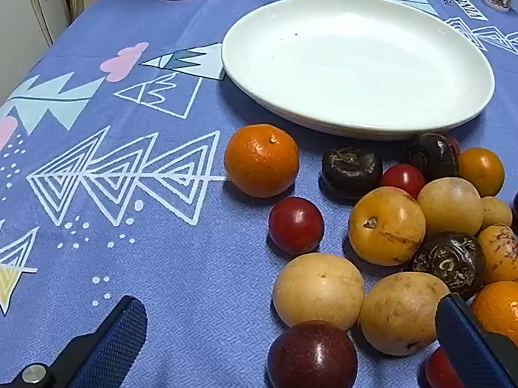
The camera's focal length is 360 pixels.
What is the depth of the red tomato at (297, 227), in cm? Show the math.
Physical size ≈ 3.1 cm
Edges: (268, 227), (324, 227)
Apparent size = 324 − 268 = 56 px
Distance = focal length × physical size / apparent size = 360 × 3.1 / 56 = 19.9 cm
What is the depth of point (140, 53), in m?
0.371
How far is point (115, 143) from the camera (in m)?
0.270
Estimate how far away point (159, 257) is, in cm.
20.4
